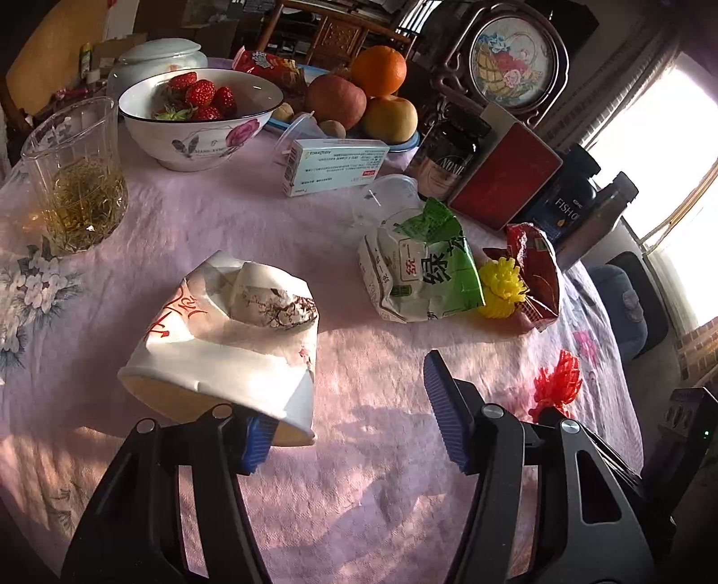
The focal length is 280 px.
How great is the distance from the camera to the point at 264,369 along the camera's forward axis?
88mm

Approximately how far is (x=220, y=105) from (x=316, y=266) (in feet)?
0.62

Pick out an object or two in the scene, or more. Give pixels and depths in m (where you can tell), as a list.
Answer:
- crumpled paper cup [225, 342]: 0.091 m
- yellow net [501, 288]
- red bag [534, 270]: 0.237 m
- pink flowered tablecloth [359, 494]: 0.116 m
- green bag [431, 270]: 0.165 m

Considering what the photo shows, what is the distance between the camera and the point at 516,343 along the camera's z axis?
0.23 metres

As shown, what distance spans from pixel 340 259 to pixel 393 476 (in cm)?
14.9

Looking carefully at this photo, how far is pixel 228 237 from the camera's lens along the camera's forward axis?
0.17 meters

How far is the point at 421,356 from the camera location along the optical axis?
183 mm

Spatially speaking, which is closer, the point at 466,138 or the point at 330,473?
the point at 330,473

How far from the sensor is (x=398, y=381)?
166mm

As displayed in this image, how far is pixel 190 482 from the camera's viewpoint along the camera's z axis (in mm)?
87

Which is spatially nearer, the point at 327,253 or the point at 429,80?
the point at 327,253

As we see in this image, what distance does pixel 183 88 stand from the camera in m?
0.17

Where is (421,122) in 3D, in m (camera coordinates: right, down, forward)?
(0.107, -0.286, 0.410)

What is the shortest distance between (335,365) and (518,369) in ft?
0.56

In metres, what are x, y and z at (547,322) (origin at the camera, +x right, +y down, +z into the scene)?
(0.180, 0.033, 0.219)

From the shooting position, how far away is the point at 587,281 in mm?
409

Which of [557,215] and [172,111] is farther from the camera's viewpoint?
[557,215]

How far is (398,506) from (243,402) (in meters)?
0.11
